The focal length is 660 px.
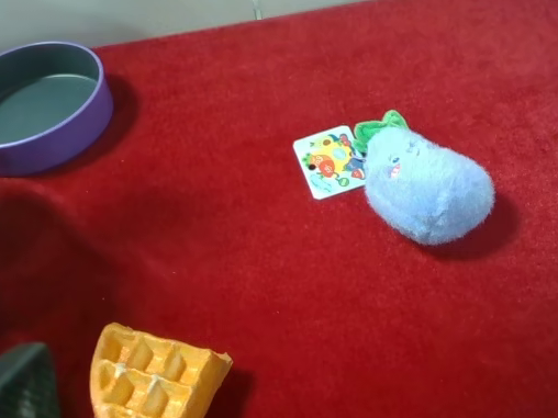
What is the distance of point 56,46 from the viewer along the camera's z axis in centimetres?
62.2

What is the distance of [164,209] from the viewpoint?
0.508 metres

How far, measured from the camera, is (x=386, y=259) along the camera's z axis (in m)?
0.444

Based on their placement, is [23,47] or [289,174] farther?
[23,47]

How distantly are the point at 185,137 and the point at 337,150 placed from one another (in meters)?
0.132

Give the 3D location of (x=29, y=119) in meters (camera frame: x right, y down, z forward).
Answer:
(-0.225, -0.081, 0.603)

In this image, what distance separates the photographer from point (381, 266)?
440 mm

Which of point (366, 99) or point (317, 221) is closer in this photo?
point (317, 221)

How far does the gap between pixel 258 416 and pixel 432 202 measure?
0.541 ft

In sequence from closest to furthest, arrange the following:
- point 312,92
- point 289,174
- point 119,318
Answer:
1. point 119,318
2. point 289,174
3. point 312,92

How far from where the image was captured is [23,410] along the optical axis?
0.111 metres

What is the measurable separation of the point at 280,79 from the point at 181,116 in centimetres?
9.5

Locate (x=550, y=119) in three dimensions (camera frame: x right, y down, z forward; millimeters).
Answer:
(209, -69, 511)

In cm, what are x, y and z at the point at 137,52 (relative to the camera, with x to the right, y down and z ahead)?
(-13.9, -15.5, 65.9)

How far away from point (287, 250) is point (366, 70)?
0.209 metres

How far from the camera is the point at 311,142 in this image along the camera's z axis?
1.750 feet

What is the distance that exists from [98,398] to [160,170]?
217 millimetres

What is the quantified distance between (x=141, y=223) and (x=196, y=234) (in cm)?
4.7

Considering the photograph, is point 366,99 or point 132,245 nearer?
point 132,245

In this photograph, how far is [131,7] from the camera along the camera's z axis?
65.6 cm

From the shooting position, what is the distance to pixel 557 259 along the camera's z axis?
1.393 ft

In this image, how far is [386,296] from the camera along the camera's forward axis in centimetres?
42.3

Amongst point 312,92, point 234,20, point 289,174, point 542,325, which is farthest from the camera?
point 234,20
